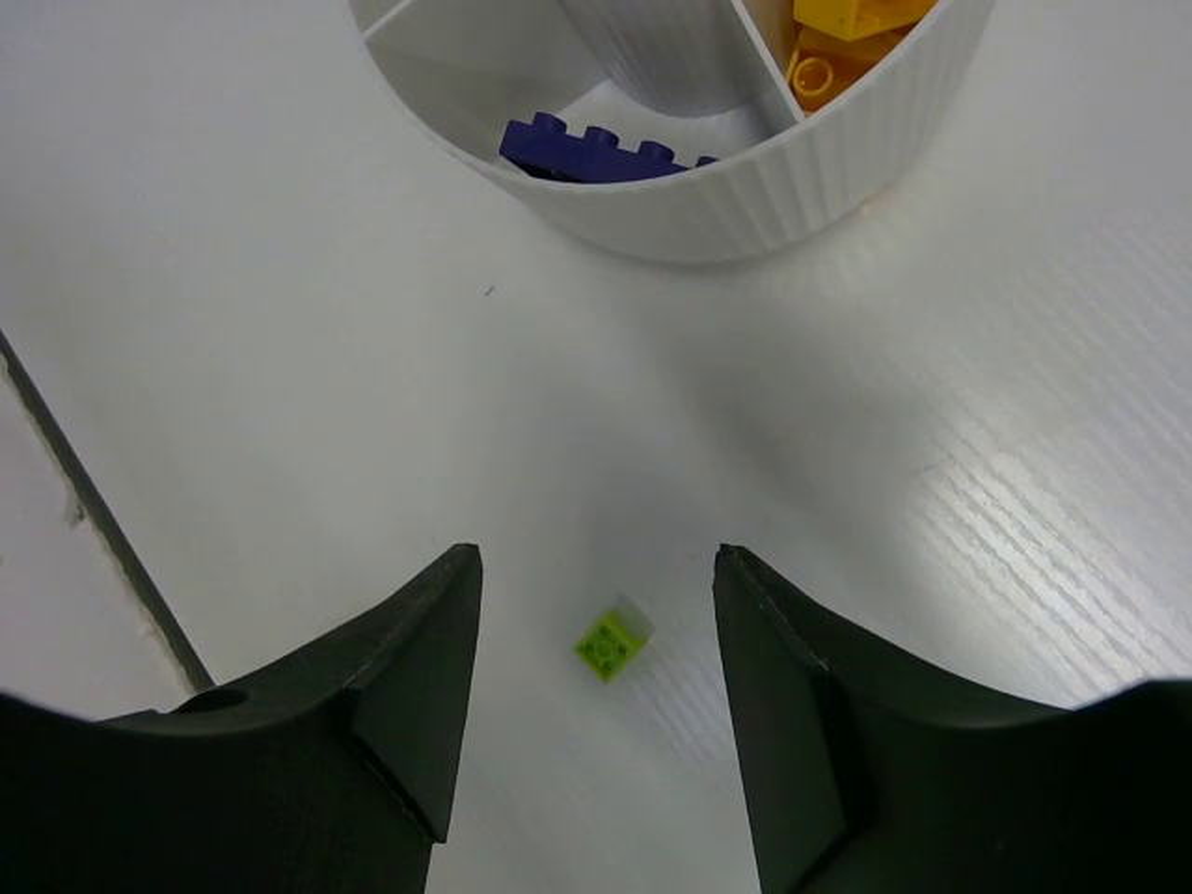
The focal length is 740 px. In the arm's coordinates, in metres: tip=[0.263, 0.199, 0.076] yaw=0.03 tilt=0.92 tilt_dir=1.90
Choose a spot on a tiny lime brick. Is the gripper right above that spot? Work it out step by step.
Tiny lime brick: pixel (609, 643)
Going straight down, the gripper lands at: (700, 526)
Offset right in the picture ≈ -0.027 m
Offset up in the picture ≈ -0.037 m
Picture right, in the arm's axes = (cos(yaw), sin(yaw)) = (cos(0.03), sin(0.03)) = (1.000, 0.030)
Picture up, in the arm's axes = (-sin(yaw), cos(yaw)) = (-0.030, 1.000)
Move = offset right × picture right + offset up × picture up = -0.027 × (1.000, 0.030) + (-0.037) × (-0.030, 1.000) = (-0.026, -0.038) m
Target = tip + move = (0.263, 0.199) + (-0.026, -0.038) = (0.237, 0.161) m
Distance to move = √((-0.026)² + (-0.038)²) = 0.046 m
Lined up (within 0.02 m)? 0.046 ≥ 0.02, so no
